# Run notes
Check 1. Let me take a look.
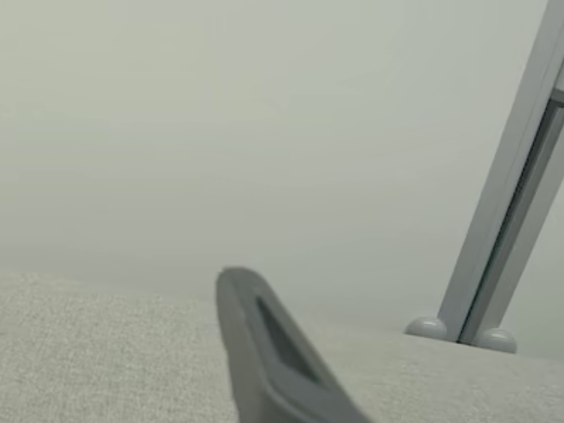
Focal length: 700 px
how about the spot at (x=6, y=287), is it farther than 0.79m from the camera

no

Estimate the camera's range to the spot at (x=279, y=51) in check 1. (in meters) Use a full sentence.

The camera depth at the spot at (x=279, y=51) in check 1 is 0.695m.

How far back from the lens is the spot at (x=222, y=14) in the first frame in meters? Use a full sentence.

Seen from the camera, the spot at (x=222, y=14) in the first frame lies at a depth of 0.679m.

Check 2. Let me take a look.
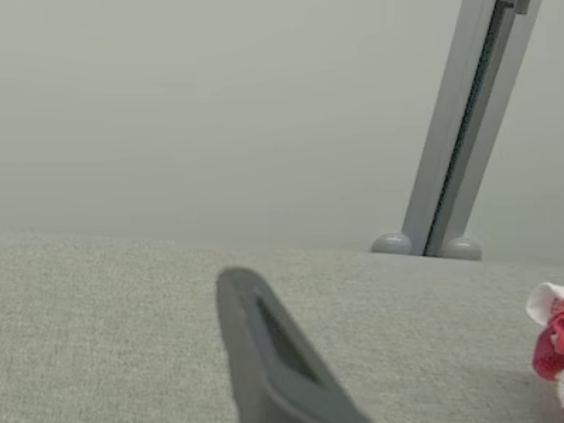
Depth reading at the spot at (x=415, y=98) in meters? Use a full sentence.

In camera coordinates, the spot at (x=415, y=98) has a depth of 0.736m.

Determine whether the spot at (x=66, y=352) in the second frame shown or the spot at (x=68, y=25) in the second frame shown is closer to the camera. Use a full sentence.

Of the spot at (x=66, y=352) in the second frame shown and the spot at (x=68, y=25) in the second frame shown, the lower depth value goes to the spot at (x=66, y=352) in the second frame shown.

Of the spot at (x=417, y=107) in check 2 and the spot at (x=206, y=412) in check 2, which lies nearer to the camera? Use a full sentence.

Between the spot at (x=417, y=107) in check 2 and the spot at (x=206, y=412) in check 2, the one closer to the camera is the spot at (x=206, y=412) in check 2.

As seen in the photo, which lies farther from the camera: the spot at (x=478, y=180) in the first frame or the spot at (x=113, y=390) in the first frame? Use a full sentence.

Depth comparison of the spot at (x=478, y=180) in the first frame and the spot at (x=113, y=390) in the first frame: the farther is the spot at (x=478, y=180) in the first frame.

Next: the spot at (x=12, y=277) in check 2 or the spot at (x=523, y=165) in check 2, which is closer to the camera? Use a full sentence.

For the spot at (x=12, y=277) in check 2 versus the spot at (x=523, y=165) in check 2, closer to the camera is the spot at (x=12, y=277) in check 2.

